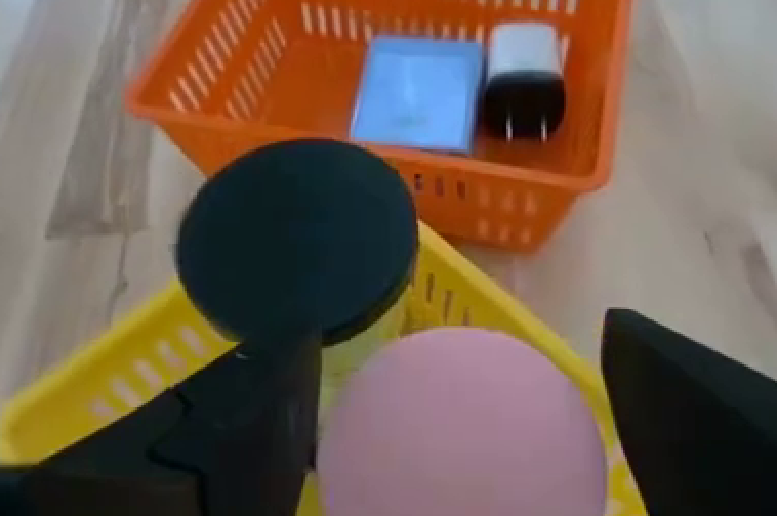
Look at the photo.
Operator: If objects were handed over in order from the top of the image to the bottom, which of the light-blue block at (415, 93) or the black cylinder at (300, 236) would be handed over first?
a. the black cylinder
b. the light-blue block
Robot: b
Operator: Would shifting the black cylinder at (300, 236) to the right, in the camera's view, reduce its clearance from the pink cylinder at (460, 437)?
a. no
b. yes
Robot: b
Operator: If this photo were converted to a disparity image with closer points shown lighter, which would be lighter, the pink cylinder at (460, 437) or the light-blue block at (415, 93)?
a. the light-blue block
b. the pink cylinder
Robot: b
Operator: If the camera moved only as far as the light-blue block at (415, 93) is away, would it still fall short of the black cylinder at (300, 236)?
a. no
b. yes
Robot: a
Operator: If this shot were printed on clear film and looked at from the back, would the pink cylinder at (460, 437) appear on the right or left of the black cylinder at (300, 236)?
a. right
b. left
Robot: b
